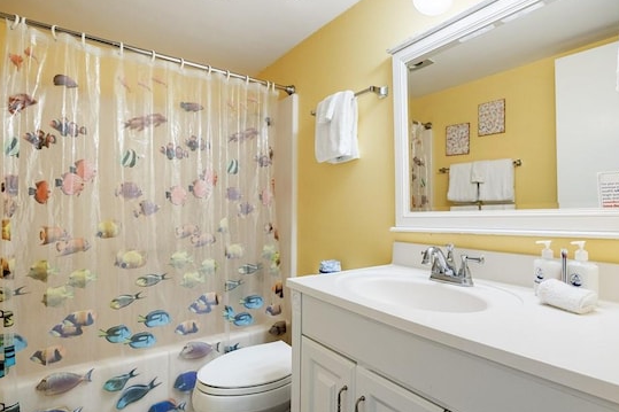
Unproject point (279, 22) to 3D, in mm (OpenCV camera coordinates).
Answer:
(-167, -1056, 1849)

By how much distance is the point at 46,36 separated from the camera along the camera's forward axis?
4.81ft

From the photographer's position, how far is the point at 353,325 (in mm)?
832

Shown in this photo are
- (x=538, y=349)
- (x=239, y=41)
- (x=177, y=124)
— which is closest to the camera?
(x=538, y=349)

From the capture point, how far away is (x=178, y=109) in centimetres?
172

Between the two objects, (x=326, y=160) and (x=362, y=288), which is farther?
(x=326, y=160)

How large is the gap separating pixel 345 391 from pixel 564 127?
3.36 ft

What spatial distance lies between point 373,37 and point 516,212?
42.2 inches

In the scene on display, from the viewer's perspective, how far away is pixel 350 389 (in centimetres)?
82

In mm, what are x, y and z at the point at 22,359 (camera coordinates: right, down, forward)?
(-1234, 667, 1359)

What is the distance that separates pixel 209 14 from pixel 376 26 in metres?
0.92

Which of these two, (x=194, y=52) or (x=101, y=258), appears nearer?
(x=101, y=258)

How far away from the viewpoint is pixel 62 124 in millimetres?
1451

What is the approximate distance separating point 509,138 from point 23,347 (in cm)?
212

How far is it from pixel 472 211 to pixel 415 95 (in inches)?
22.3

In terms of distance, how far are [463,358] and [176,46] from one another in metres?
2.37

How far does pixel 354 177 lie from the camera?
64.6 inches

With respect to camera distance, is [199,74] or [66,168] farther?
[199,74]

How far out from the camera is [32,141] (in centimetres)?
139

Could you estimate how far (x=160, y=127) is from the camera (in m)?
1.67

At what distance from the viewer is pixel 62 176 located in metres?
1.44

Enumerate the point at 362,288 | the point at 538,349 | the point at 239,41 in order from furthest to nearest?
the point at 239,41 > the point at 362,288 > the point at 538,349

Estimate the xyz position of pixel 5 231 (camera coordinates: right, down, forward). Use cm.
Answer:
(-125, 11, 133)
